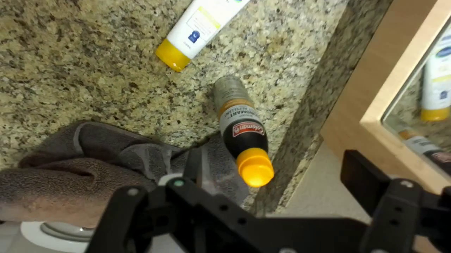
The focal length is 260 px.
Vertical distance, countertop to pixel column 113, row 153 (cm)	2
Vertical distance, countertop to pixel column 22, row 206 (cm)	12
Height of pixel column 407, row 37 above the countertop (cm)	13
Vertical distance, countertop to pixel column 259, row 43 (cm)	0
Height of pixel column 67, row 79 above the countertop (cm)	0
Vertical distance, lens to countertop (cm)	36
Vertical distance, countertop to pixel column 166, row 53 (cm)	3
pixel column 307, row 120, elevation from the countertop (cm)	4
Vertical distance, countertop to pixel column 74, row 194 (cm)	12
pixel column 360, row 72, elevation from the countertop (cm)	9
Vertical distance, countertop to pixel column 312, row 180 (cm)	10
